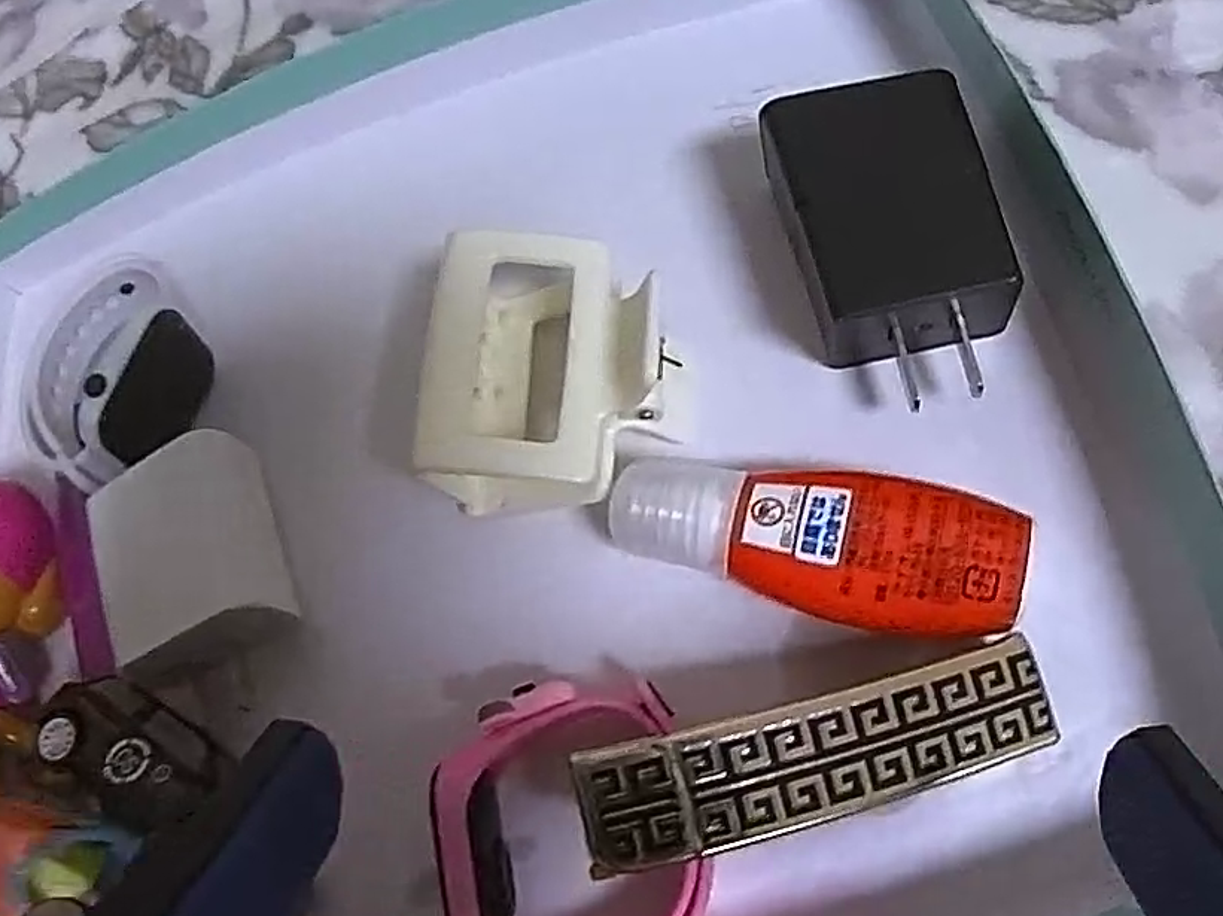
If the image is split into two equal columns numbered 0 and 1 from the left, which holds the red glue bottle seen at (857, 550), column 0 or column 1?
column 1
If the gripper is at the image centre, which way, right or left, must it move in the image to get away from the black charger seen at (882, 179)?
left
